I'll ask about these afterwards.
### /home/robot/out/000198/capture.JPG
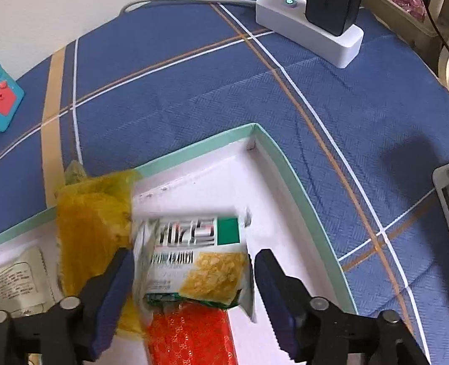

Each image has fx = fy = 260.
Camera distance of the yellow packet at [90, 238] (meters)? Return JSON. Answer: {"answer_m": 0.121}
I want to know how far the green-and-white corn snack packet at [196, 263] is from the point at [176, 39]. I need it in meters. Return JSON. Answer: {"answer_m": 0.244}
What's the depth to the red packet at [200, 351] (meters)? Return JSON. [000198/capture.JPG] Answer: {"answer_m": 0.133}
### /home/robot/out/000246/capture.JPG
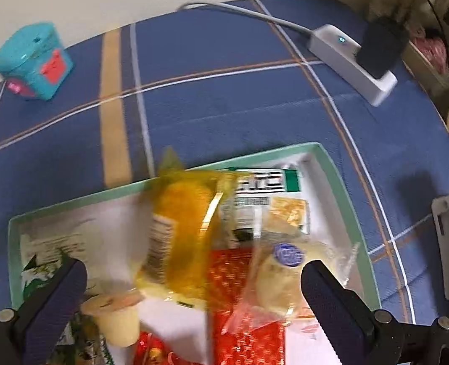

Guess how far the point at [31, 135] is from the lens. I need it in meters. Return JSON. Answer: {"answer_m": 0.242}
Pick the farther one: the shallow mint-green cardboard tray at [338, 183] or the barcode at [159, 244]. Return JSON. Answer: {"answer": "shallow mint-green cardboard tray"}
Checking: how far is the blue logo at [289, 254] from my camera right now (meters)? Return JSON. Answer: {"answer_m": 0.137}
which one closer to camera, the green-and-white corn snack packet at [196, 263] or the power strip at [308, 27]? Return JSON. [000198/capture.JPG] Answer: {"answer": "green-and-white corn snack packet"}
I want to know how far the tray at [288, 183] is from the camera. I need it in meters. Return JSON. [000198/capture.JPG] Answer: {"answer_m": 0.161}
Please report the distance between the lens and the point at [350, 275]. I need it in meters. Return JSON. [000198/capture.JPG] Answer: {"answer_m": 0.153}
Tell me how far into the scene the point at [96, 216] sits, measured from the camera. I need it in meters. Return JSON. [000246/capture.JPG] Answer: {"answer_m": 0.204}
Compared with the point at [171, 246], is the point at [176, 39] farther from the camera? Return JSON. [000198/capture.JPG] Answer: {"answer": true}
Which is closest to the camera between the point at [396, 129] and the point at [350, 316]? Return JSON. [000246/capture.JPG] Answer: {"answer": "point at [350, 316]"}
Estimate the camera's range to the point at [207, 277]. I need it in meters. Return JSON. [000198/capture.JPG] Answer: {"answer_m": 0.109}
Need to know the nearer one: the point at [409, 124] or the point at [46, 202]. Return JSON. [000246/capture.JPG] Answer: {"answer": "point at [46, 202]"}
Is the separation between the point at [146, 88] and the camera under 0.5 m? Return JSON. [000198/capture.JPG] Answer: {"answer": true}
